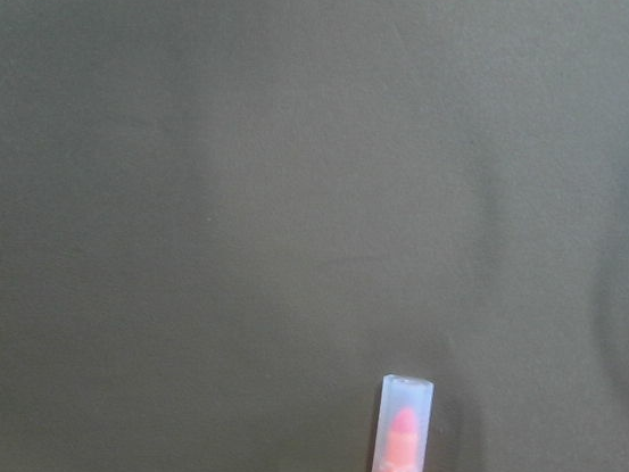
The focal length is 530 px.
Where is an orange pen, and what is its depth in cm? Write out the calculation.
Location: (405, 405)
Opposite edges: (375, 452), (423, 458)
Size in pixels = √((423 - 375)² + (458 - 452)²) = 48 px
Real size ≈ 1.5 cm
Distance from the camera = focal length × real size / size in pixels = 530 × 1.5 / 48 = 16.6 cm
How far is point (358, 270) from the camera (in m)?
0.172
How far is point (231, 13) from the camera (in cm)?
17.6
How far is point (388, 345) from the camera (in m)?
0.171
